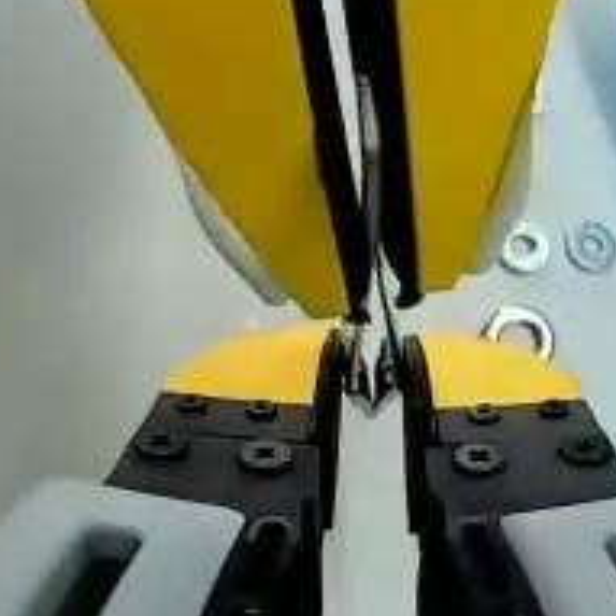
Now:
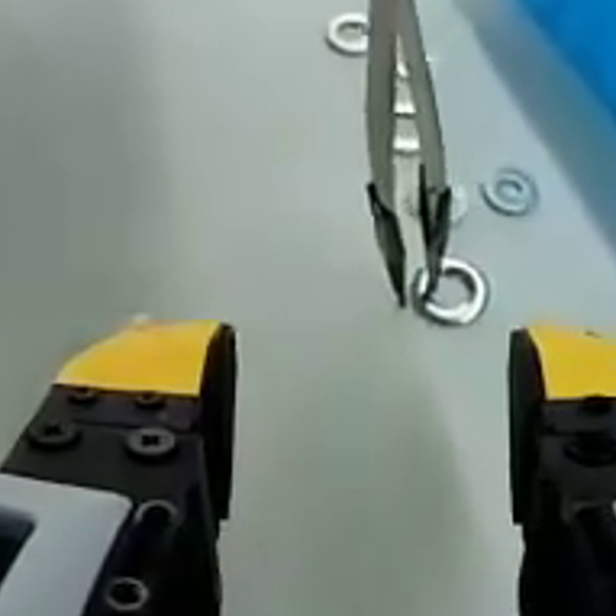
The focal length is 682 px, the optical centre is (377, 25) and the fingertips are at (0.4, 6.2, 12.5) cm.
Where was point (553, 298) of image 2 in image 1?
[608, 366]
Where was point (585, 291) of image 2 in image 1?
out of view
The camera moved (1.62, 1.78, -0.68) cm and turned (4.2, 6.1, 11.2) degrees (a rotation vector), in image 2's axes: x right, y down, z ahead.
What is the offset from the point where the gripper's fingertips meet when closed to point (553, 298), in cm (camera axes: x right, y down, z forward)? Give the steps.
In image 1: (608, 366)
Lens distortion: too large to triangulate
Depth by eye: about 15.8 cm
Right of the camera: about 4.4 cm
Down from the camera: about 6.9 cm
From the fingertips = (right, down, depth) - fingertips = (4.4, 6.9, 15.8) - (0.4, 6.2, 12.5) = (4.0, 0.7, 3.3) cm
Between the fingers? no
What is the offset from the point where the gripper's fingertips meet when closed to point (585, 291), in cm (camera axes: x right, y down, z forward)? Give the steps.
In image 1: out of view, so can't triangulate
Depth by eye: about 16.0 cm
Right of the camera: about 5.3 cm
Down from the camera: about 6.9 cm
From the fingertips = (right, down, depth) - fingertips = (5.3, 6.9, 16.0) - (0.4, 6.2, 12.5) = (4.9, 0.7, 3.5) cm
Between the fingers? no
